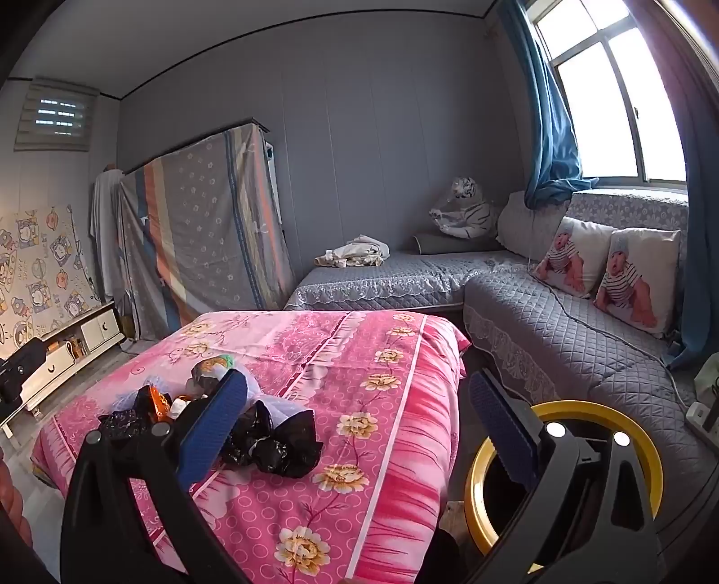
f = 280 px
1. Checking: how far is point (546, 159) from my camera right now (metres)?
1.381 metres or so.
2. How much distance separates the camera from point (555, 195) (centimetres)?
Close to 132.0 centimetres.
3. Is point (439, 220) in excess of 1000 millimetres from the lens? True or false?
true
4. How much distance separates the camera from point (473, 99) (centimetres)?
The camera is 192.4 centimetres from point (473, 99).
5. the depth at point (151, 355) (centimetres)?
Around 53.4 centimetres.
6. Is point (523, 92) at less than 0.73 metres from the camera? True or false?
false
